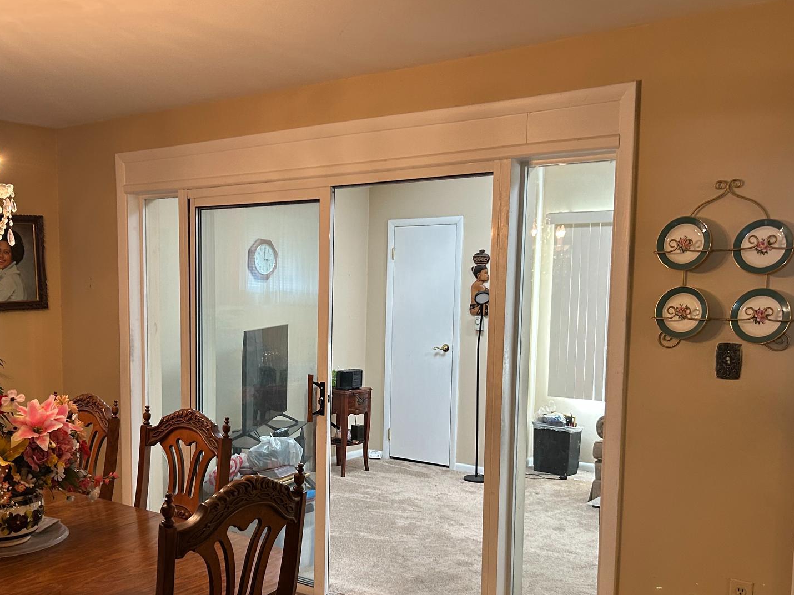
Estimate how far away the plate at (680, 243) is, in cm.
290.7
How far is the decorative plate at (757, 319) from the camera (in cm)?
278.4
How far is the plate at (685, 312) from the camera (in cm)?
293.3
